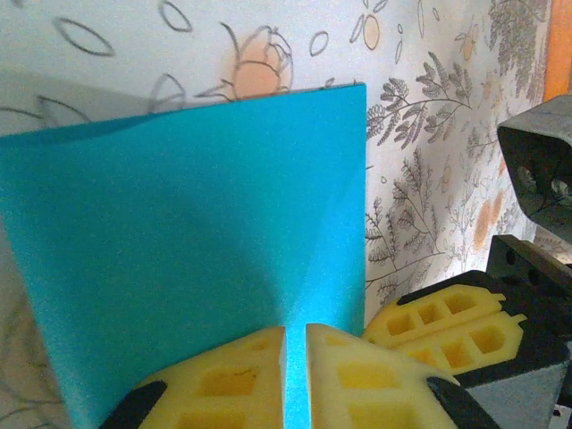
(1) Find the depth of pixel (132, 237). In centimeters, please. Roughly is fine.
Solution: 6 centimeters
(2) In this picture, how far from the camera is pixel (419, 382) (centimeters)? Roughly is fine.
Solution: 6 centimeters
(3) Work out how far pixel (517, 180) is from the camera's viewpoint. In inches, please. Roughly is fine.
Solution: 5 inches
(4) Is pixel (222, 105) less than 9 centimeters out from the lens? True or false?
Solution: true
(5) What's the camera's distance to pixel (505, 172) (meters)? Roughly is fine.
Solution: 0.28 meters
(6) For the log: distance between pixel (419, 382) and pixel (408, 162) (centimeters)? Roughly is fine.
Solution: 10 centimeters
